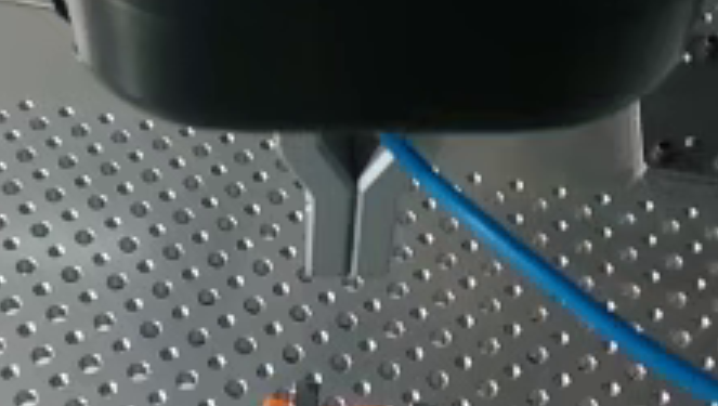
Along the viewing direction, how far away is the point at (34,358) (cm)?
It's roughly 39.4 centimeters from the lens.
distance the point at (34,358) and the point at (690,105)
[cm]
Somewhere around 34.1 centimeters.
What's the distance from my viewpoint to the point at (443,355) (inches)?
It's 16.2 inches away.
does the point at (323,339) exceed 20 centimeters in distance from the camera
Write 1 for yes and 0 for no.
1
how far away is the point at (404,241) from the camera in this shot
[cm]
Roughly 44.7 centimeters.
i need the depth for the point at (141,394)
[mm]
Estimated at 386 millimeters.
